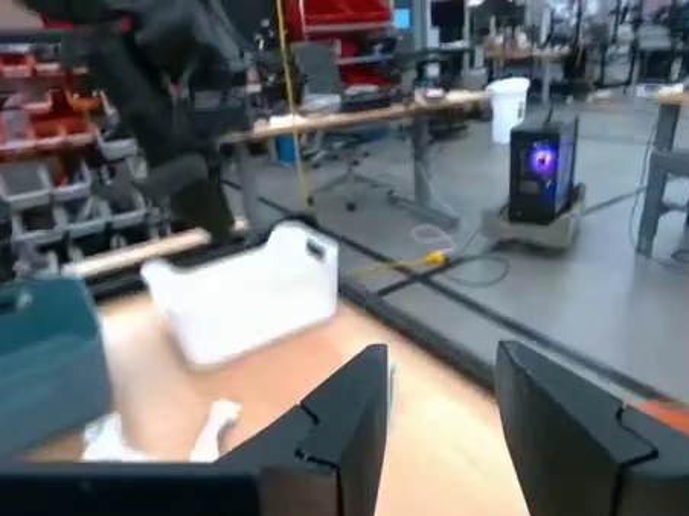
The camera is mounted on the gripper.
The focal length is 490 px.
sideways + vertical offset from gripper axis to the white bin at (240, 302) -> 16.8 cm to the left, 14.8 cm down
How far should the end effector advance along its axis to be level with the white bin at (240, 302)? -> 37.3 cm
